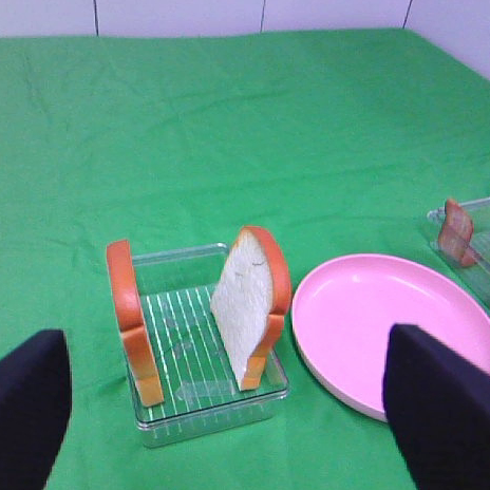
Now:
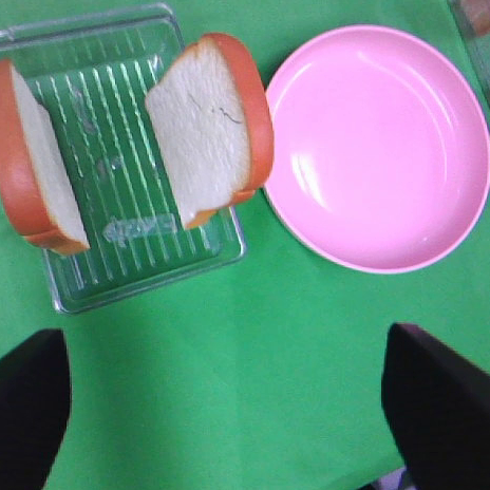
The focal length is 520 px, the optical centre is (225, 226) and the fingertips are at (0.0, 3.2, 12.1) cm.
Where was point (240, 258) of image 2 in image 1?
[284, 393]
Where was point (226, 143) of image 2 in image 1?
[258, 283]
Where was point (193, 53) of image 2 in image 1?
[236, 244]
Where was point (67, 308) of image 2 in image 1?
[141, 422]
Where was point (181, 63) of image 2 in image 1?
[229, 257]
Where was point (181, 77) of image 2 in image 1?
[230, 266]
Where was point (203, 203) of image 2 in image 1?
[250, 346]
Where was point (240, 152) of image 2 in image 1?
[267, 282]
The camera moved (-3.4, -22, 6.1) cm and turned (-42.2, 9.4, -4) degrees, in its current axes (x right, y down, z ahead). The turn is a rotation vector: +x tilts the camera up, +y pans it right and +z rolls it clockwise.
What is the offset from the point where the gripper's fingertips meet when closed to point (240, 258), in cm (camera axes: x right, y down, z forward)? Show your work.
Same point in image 1: (284, 393)
Lens distortion: small
With the camera's turn undone = (284, 393) rotated by (42.2, -9.4, 4) degrees = (197, -10)
Parallax in y = -10 - 258 = -268 px
Pixels from centre = -10 - 226 = -236 px
Depth = (focal length * move down - pixels from centre * move ahead) / parallax = (520 * (-22) - (-236) * 6.1) / (-268) = (-11440 - (-1439.6)) / (-268) = -10000.4 / (-268) = 37.3 cm
Right of the camera = (x - centre x) * depth / focal length = (240 - 225) * 37.3 / 520 = 1.1 cm
Down from the camera = (y - centre y) * depth / focal length = (258 - 226) * 37.3 / 520 = 2.3 cm
Offset = (right, down, depth) - fingertips = (1.1, 2.3, 37.3) - (0.0, 3.2, 12.1) = (1.1, -0.9, 25.2) cm
Would closing now pinch that exact spot? no
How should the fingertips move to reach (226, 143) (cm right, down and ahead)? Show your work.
Same point in image 1: (258, 283)
Lens distortion: small
With the camera's turn undone = (258, 283) rotated by (42.2, -9.4, 4) degrees = (177, -153)
Parallax in y = -153 - 143 = -296 px
Pixels from centre = -153 - 226 = -379 px
Depth = (focal length * move down - pixels from centre * move ahead) / parallax = (520 * (-22) - (-379) * 6.1) / (-296) = (-11440 - (-2311.9)) / (-296) = -9128.1 / (-296) = 30.8 cm
Right of the camera = (x - centre x) * depth / focal length = (226 - 225) * 30.8 / 520 = 0.1 cm
Down from the camera = (y - centre y) * depth / focal length = (143 - 226) * 30.8 / 520 = -4.9 cm
Offset = (right, down, depth) - fingertips = (0.1, -4.9, 30.8) - (0.0, 3.2, 12.1) = (0.1, -8.1, 18.7) cm
Would closing now pinch that exact spot? no
